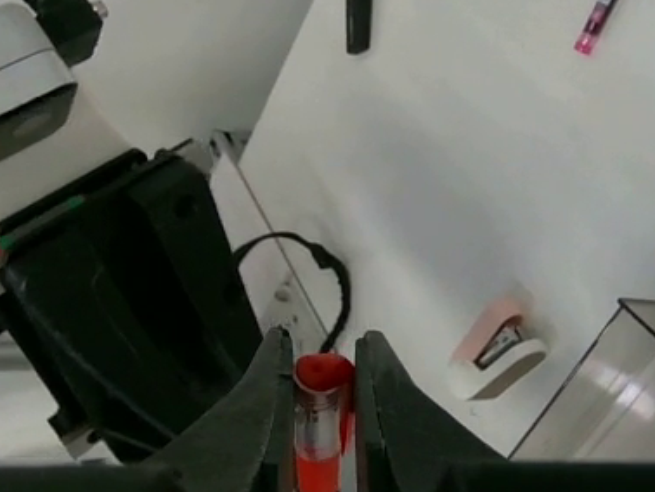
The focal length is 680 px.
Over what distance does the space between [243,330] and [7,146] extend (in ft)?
0.286

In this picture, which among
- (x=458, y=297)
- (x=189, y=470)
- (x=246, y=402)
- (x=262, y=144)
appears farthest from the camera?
(x=262, y=144)

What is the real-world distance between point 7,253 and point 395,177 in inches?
14.85

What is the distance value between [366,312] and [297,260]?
10.9 centimetres

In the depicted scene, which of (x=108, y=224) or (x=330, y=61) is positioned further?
(x=330, y=61)

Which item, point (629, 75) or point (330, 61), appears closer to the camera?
point (629, 75)

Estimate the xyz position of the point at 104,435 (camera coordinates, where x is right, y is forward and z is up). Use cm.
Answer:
(-7.4, 22.7, -6.3)

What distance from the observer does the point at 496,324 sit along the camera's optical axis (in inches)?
16.21

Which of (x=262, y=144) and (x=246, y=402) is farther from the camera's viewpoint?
(x=262, y=144)

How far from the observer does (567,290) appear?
39.9 cm

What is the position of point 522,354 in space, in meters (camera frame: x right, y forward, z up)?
(0.113, 0.394, -0.063)

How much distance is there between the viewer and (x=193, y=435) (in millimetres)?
89

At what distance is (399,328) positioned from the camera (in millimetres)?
517

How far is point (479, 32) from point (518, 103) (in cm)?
6.8

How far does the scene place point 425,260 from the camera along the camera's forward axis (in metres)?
0.499

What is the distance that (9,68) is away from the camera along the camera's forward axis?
0.159 m

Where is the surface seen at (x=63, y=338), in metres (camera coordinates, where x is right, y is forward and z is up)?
(-0.073, 0.190, -0.026)

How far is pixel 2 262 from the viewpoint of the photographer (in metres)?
0.188

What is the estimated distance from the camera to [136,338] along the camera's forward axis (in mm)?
201

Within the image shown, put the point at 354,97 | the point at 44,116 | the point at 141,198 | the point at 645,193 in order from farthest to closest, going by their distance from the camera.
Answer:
1. the point at 354,97
2. the point at 645,193
3. the point at 141,198
4. the point at 44,116

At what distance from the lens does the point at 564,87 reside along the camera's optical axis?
41.2cm

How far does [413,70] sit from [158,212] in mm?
368

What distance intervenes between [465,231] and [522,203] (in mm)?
51
